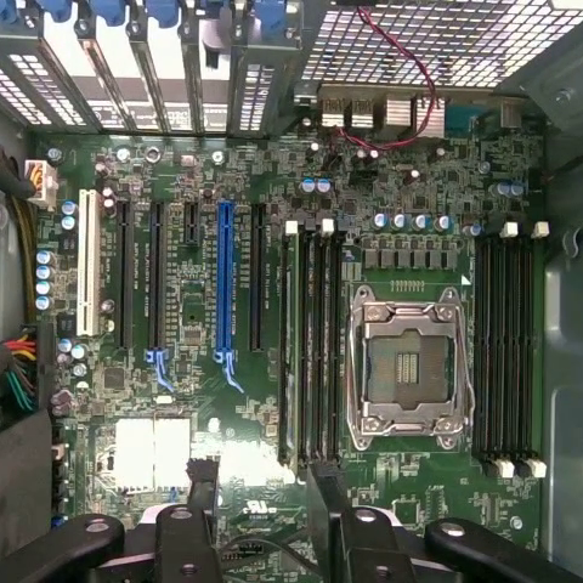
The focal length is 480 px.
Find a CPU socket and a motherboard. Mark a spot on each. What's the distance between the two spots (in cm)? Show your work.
CPU socket: at (408, 388), depth ≈ 30.0 cm
Motherboard: at (260, 306), depth ≈ 29.4 cm
Offset in the image plane ≈ 10.7 cm
Depth offset = 30.0 − 29.4 = 0.6 cm
Distance = √(offset in the image plane² + depth offset²) = √(10.7² + 0.6²) = 10.7 cm
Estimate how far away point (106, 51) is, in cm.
20.1
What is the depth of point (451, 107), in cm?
29.0
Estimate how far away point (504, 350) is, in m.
0.304
